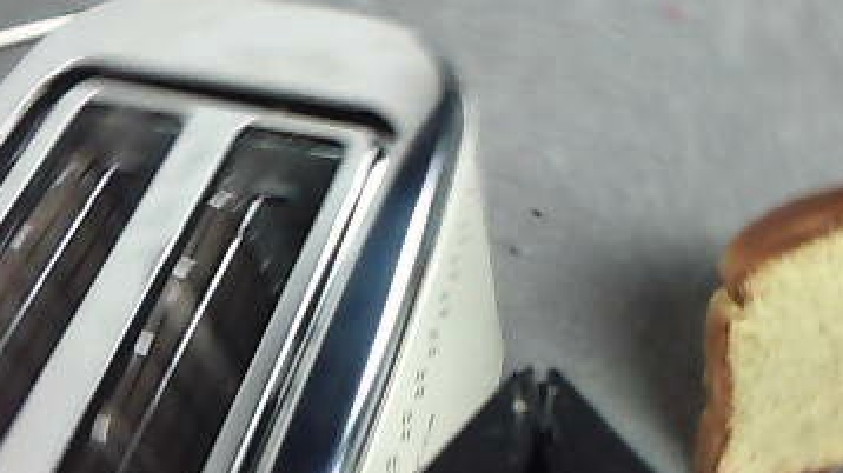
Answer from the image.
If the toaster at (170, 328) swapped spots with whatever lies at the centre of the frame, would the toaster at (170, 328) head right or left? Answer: right
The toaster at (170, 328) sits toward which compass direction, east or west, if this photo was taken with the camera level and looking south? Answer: east
